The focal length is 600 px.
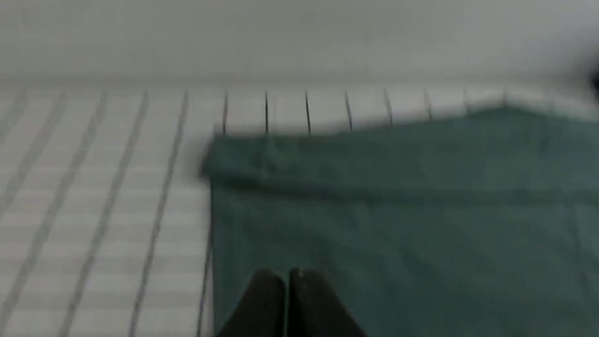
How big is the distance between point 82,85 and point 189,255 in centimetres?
25.6

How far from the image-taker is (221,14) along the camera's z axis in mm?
571

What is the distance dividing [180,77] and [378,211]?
0.27 m

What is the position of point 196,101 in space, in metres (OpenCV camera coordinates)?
(-0.099, -0.064, 0.568)

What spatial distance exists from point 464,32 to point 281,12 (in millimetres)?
183

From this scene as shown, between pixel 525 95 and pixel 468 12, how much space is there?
0.11m

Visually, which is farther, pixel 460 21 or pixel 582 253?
pixel 460 21

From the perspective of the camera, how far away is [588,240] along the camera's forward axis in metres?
0.43

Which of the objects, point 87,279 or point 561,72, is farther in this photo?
point 561,72

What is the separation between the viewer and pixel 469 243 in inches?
17.07

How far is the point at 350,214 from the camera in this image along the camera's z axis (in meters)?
0.47

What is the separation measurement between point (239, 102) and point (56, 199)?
193 millimetres

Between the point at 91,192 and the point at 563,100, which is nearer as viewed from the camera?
the point at 91,192

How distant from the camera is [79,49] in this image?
0.59 m

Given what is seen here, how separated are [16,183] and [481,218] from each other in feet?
1.19

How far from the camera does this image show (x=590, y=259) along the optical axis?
1.399 feet

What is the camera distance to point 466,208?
0.46 meters

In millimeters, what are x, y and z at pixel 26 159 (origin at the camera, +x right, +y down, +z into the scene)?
(-229, -8, 496)

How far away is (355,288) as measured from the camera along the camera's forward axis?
40.8 cm

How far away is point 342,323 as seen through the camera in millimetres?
93

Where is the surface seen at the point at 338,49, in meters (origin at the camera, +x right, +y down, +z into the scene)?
(0.039, -0.121, 0.608)
